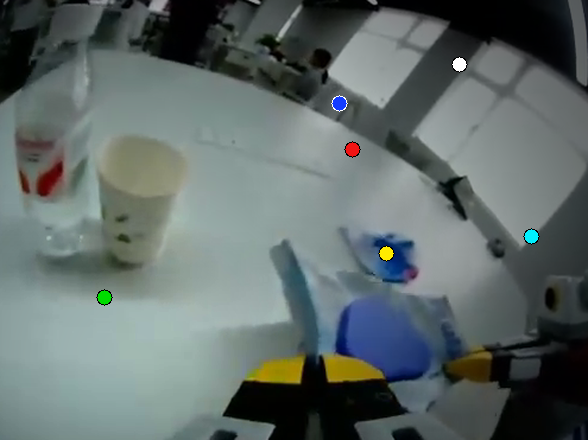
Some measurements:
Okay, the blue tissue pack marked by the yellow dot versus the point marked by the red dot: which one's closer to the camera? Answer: blue tissue pack marked by the yellow dot
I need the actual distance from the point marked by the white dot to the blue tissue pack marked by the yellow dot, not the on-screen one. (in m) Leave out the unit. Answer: 3.13
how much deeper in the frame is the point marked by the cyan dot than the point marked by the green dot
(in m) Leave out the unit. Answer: 1.33
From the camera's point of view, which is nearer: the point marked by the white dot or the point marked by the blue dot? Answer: point marked by the white dot
